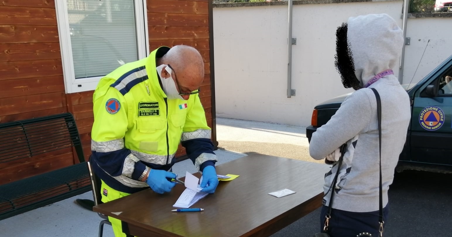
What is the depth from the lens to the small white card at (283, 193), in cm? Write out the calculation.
Edges: (268, 194), (295, 192)
Actual size parallel to the image plane: about 16.5 cm
Size in pixels = sqrt((295 - 268)^2 + (194 - 192)^2) = 27 px
Focal length: about 400 px
Distance = focal length * actual size / size in pixels = 400 * 16.5 / 27 = 244.4 cm
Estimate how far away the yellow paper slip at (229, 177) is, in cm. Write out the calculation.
Edges: (217, 177), (239, 176)
Actual size parallel to the image plane: about 14.7 cm
Size in pixels = sqrt((239 - 217)^2 + (177 - 176)^2) = 22 px
Distance = focal length * actual size / size in pixels = 400 * 14.7 / 22 = 267.3 cm
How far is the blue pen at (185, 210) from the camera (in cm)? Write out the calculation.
Edges: (171, 210), (203, 209)
Actual size parallel to the image plane: about 17.2 cm
Size in pixels = sqrt((203 - 171)^2 + (210 - 209)^2) = 32 px
Distance = focal length * actual size / size in pixels = 400 * 17.2 / 32 = 215.0 cm
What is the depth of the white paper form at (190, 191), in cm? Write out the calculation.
Edges: (188, 171), (174, 207)
Actual size parallel to the image plane: about 22.4 cm
Size in pixels = sqrt((188 - 174)^2 + (207 - 171)^2) = 39 px
Distance = focal length * actual size / size in pixels = 400 * 22.4 / 39 = 229.7 cm
